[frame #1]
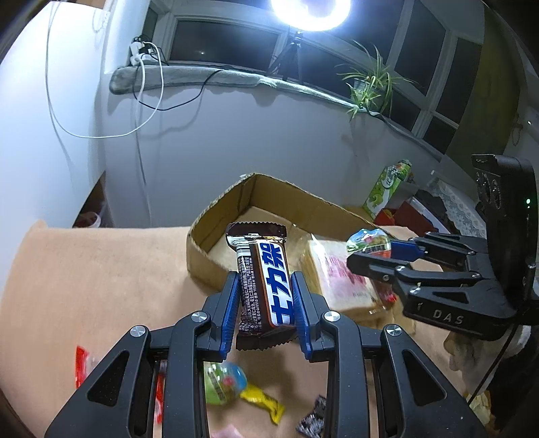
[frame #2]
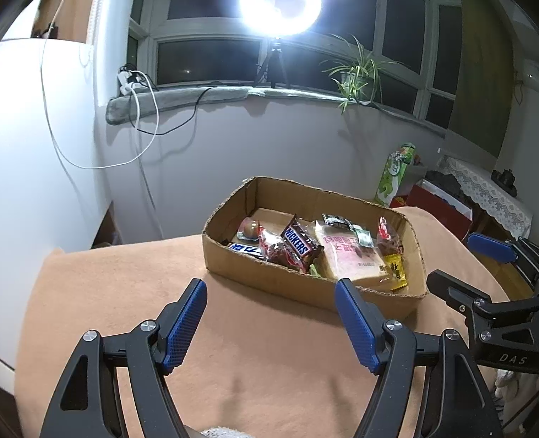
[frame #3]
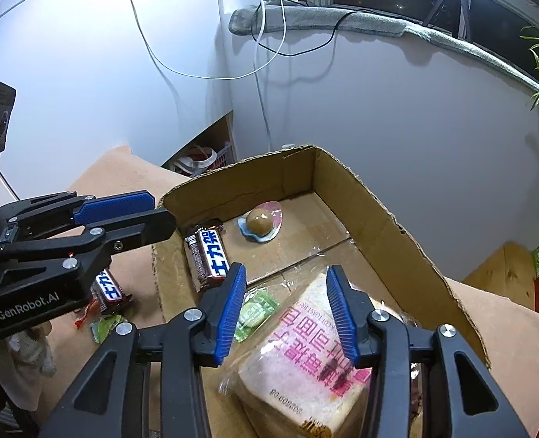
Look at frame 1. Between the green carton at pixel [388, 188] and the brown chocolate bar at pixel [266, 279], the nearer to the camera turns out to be the brown chocolate bar.
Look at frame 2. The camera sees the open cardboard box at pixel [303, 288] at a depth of 21.0 cm.
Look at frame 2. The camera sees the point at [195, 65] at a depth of 103.0 cm.
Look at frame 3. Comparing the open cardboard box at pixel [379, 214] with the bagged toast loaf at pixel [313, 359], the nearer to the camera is the bagged toast loaf.
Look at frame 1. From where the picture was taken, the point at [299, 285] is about 10.5 cm away.
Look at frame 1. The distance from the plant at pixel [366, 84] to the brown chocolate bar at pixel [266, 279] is 70.9 cm.
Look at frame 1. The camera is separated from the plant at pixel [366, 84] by 50.5 cm.
